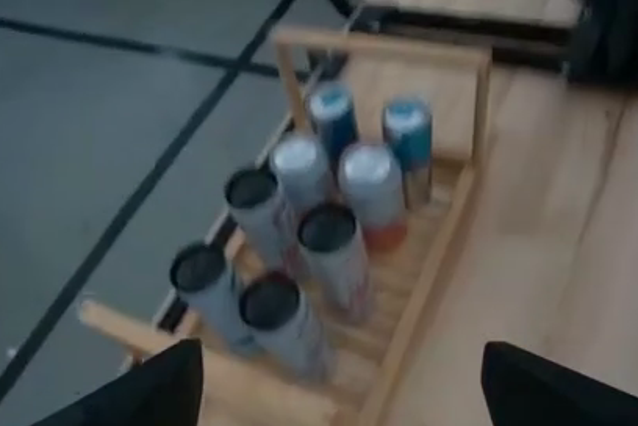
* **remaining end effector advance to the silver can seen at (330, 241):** 32.8 centimetres
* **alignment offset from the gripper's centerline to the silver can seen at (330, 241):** right 0.8 centimetres, down 6.3 centimetres
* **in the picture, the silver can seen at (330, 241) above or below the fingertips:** above
